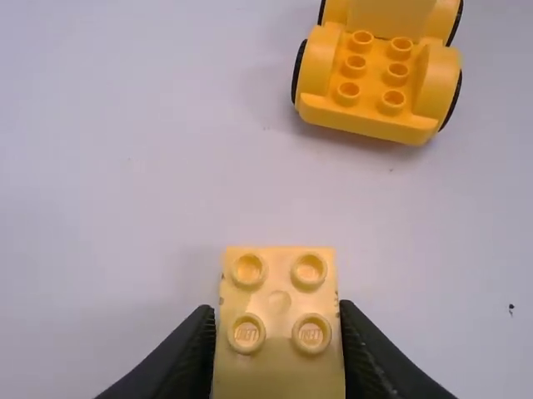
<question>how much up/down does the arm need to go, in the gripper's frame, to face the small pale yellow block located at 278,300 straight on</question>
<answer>1.0cm up.</answer>
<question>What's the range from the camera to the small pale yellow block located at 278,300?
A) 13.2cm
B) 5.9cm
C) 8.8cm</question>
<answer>C</answer>
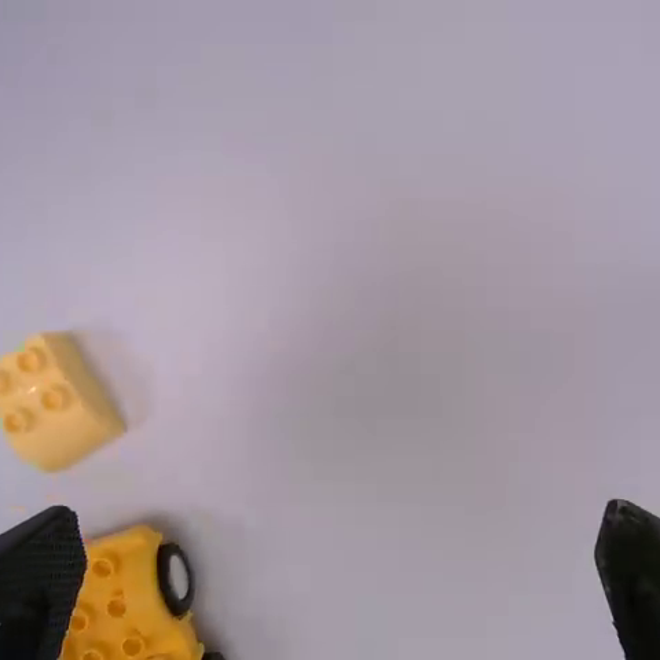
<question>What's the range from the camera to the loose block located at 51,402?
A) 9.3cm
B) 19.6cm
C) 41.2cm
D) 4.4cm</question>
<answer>B</answer>
